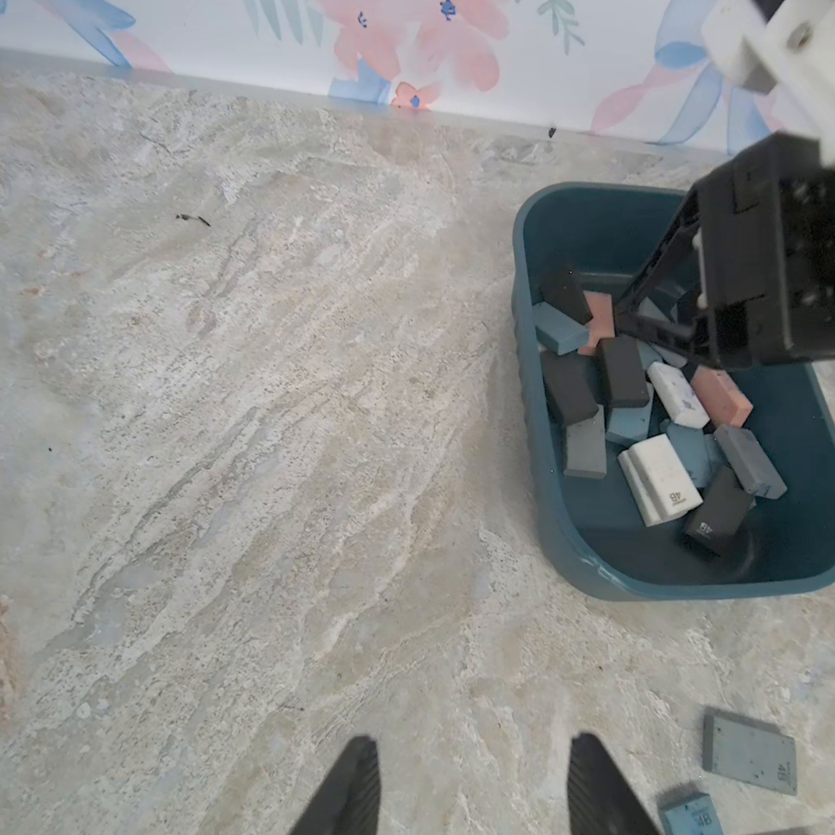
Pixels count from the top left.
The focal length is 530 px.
> Relative to the black eraser at (558, 284), where is the dark eraser at (574, 405) along the camera's left/right, up/down and forward/back axes?
right: 3 mm, then down: 80 mm, then back: 43 mm
> The blue eraser at (694, 831) doesn't move, so does the black eraser at (558, 284) have to travel farther from the camera or closer to the camera to get to it?
closer
> Is the white eraser at (679, 399) too far for the gripper's fingertips, given they can travel 500 mm at most? True or false?
false
> Horizontal direction for moving the blue eraser at (694, 831) to the black eraser at (558, 284)? (left/right)
left
> Which vertical direction in the image takes the gripper toward the blue eraser at (694, 831), down or up?
down
